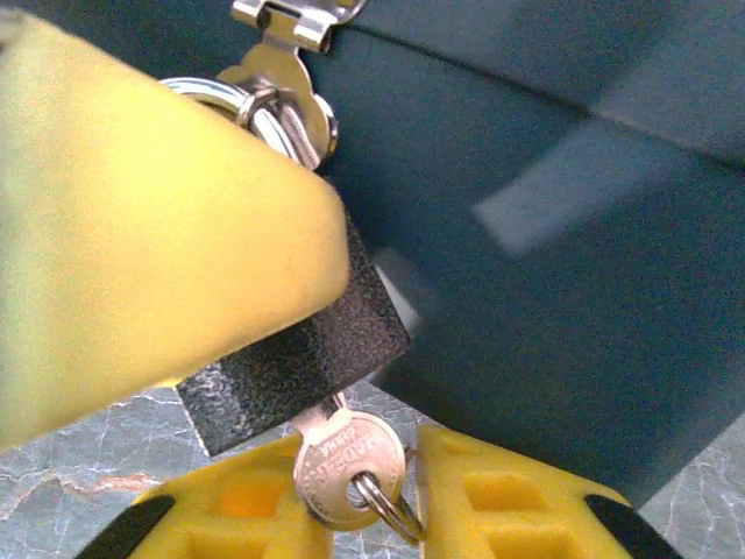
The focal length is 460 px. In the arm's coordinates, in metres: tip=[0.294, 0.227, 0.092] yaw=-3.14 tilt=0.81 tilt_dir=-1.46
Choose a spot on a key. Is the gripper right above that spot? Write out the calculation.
Key: at (347, 467)
Spot straight below the gripper: (379, 446)
Error right in the image: about -0.001 m
Error up in the image: about -0.002 m
Image right, in the arm's axes = (cos(yaw), sin(yaw)) = (cos(-3.14), sin(-3.14)) = (-1.000, -0.002)
Image up, in the arm's axes = (-sin(yaw), cos(yaw)) = (0.002, -1.000)
Move = error right * image right + error up * image up = -0.001 * (-1.000, -0.002) + (-0.002) * (0.002, -1.000) = (0.001, 0.002) m
Target = tip + move = (0.294, 0.227) + (0.001, 0.002) = (0.295, 0.229) m
Distance to move = sqrt(0.001^2 + 0.002^2) = 0.002 m
Lined up (within 0.02 m)? 0.002 < 0.02, so yes
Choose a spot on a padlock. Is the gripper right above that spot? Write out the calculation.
Padlock: at (297, 355)
Spot straight below the gripper: (379, 446)
Error right in the image: about -0.007 m
Error up in the image: about 0.013 m
Image right, in the arm's axes = (cos(yaw), sin(yaw)) = (cos(-3.14), sin(-3.14)) = (-1.000, -0.002)
Image up, in the arm's axes = (-sin(yaw), cos(yaw)) = (0.002, -1.000)
Move = error right * image right + error up * image up = -0.007 * (-1.000, -0.002) + 0.013 * (0.002, -1.000) = (0.007, -0.013) m
Target = tip + move = (0.294, 0.227) + (0.007, -0.013) = (0.301, 0.214) m
Distance to move = sqrt(0.007^2 + (-0.013)^2) = 0.015 m
Lined up (within 0.02 m)? 0.015 < 0.02, so yes
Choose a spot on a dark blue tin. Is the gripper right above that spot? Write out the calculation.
Dark blue tin: at (559, 292)
Spot straight below the gripper: (379, 446)
Error right in the image: about 0.031 m
Error up in the image: about 0.023 m
Image right, in the arm's axes = (cos(yaw), sin(yaw)) = (cos(-3.14), sin(-3.14)) = (-1.000, -0.002)
Image up, in the arm's axes = (-sin(yaw), cos(yaw)) = (0.002, -1.000)
Move = error right * image right + error up * image up = 0.031 * (-1.000, -0.002) + 0.023 * (0.002, -1.000) = (-0.031, -0.023) m
Target = tip + move = (0.294, 0.227) + (-0.031, -0.023) = (0.263, 0.204) m
Distance to move = sqrt((-0.031)^2 + (-0.023)^2) = 0.039 m
Lined up (within 0.02 m)? 0.039 >= 0.02, so no
